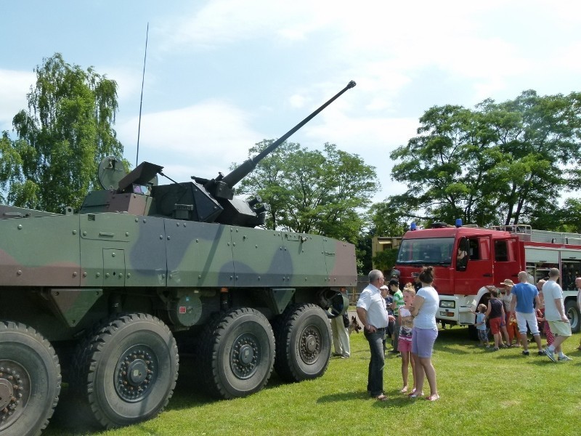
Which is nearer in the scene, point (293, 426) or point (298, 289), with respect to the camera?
point (293, 426)

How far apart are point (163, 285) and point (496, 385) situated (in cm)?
456

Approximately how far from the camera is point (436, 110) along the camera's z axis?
2881cm

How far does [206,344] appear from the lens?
293 inches

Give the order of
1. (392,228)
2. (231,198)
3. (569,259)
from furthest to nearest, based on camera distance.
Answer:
1. (392,228)
2. (569,259)
3. (231,198)

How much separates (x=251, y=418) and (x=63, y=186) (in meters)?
18.0

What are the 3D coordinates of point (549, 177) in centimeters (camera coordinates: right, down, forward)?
(1114, -173, 2645)

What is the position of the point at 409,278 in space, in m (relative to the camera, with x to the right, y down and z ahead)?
(2.80, 1.43, 14.48)

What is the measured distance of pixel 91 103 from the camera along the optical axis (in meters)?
24.0

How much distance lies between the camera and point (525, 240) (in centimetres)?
1508

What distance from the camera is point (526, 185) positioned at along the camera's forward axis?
26469 mm

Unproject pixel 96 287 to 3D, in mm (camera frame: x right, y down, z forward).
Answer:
(-1974, 705, 6246)

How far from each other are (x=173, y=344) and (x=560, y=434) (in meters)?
4.03

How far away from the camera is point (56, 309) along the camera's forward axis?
590 centimetres

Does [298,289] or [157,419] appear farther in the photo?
[298,289]

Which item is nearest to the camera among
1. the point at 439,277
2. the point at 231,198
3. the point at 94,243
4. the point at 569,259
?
the point at 94,243

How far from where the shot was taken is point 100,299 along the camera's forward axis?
6.62 metres

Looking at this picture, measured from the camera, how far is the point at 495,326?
1279 centimetres

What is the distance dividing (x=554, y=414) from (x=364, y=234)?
2651 cm

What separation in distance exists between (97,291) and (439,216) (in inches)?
890

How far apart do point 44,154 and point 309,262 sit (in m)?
17.7

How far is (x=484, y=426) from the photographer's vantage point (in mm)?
6145
